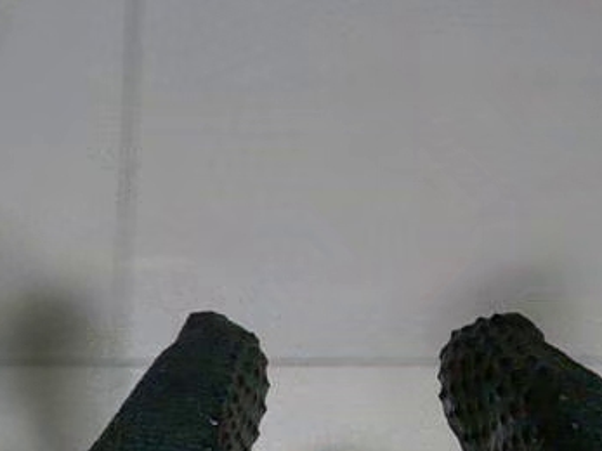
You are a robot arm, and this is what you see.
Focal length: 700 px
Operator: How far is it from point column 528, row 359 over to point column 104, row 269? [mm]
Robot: around 593mm
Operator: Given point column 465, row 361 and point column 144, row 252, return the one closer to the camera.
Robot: point column 465, row 361
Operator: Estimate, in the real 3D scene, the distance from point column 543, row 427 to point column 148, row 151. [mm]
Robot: around 627mm
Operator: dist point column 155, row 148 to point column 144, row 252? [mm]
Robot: around 101mm
